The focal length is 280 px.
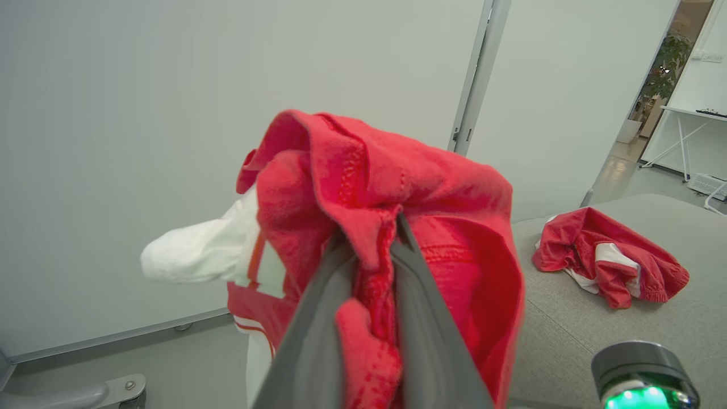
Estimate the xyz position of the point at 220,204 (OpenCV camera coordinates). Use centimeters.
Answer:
(-26.3, 1.4, 50.9)

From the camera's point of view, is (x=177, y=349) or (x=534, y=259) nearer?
(x=534, y=259)

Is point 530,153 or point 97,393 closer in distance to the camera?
point 97,393

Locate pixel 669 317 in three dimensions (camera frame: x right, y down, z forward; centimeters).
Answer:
(43.0, 17.1, 36.6)

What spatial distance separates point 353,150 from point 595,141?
4.610 feet

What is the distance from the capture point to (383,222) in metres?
0.078

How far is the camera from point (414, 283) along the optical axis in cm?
6.9

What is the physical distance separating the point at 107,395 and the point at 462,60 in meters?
0.936

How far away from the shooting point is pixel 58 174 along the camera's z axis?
1.226 feet

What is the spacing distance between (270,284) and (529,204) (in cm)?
117.7

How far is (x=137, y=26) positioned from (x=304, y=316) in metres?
0.474

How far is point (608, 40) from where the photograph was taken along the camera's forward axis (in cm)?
85.2

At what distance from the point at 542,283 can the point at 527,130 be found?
1.934 ft

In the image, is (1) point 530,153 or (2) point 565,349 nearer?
(2) point 565,349

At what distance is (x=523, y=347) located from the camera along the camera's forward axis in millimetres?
396

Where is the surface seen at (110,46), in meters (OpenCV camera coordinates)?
(-0.330, -0.196, 0.343)

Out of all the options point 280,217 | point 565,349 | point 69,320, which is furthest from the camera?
point 69,320

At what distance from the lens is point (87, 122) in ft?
1.200

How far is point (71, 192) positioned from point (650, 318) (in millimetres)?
848

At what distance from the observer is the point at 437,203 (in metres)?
0.104

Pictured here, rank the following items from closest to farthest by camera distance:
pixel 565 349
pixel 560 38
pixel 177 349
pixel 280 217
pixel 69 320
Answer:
pixel 280 217
pixel 565 349
pixel 69 320
pixel 177 349
pixel 560 38

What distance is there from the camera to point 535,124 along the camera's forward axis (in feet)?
2.814

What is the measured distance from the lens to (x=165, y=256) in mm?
106
